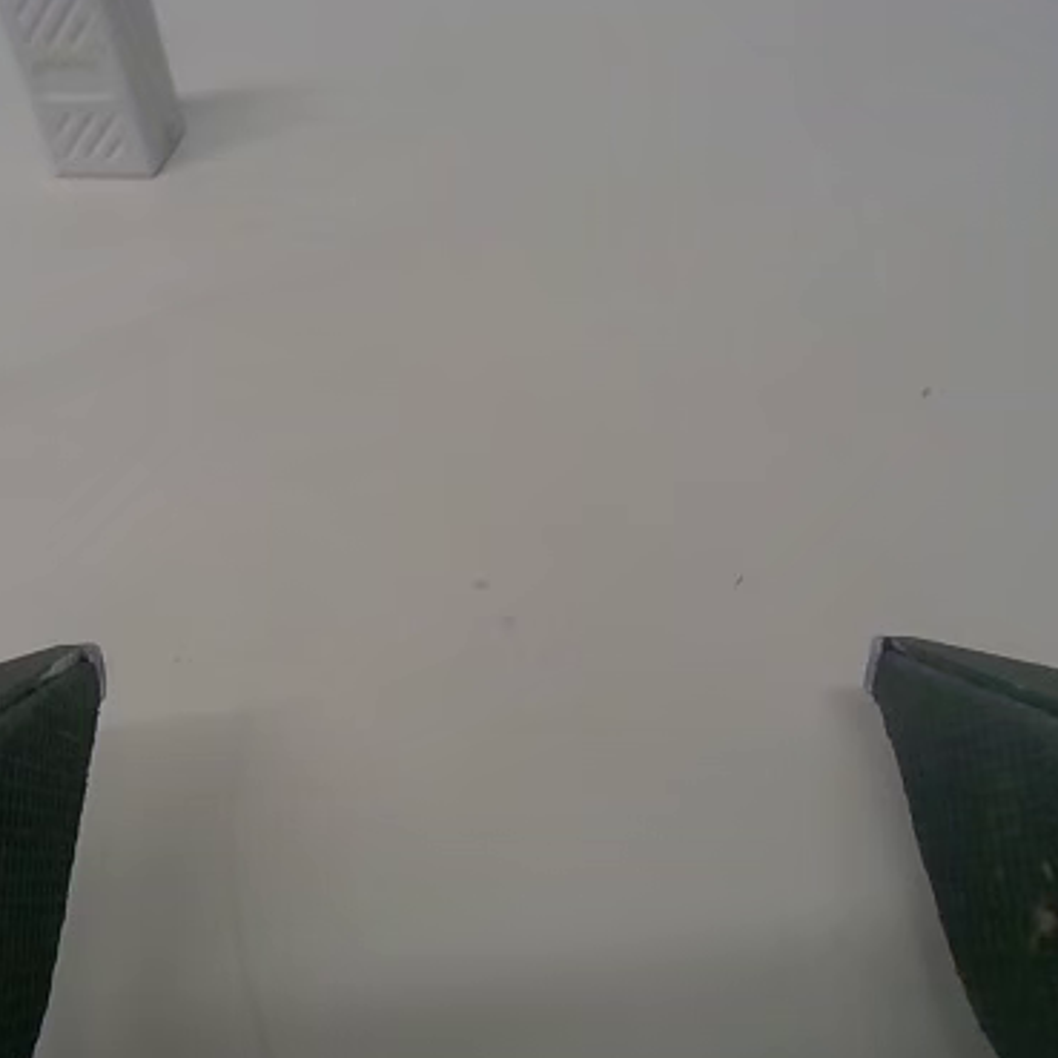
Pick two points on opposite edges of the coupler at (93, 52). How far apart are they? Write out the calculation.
Physical span ≈ 2.3 cm
Opposite edges: (20, 73), (159, 35)
Span in the image = sqrt((159 - 20)^2 + (73 - 35)^2) = 144 px
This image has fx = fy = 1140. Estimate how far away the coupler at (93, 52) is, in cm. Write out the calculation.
Distance = focal length * physical span / span in the image = 1140 * 2.3 / 144 = 18.2 cm
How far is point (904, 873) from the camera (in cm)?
9.8
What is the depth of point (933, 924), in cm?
9.5
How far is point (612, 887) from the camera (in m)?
0.099
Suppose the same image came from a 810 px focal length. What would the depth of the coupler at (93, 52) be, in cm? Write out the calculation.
Distance = focal length * physical span / span in the image = 810 * 2.3 / 144 = 12.9 cm
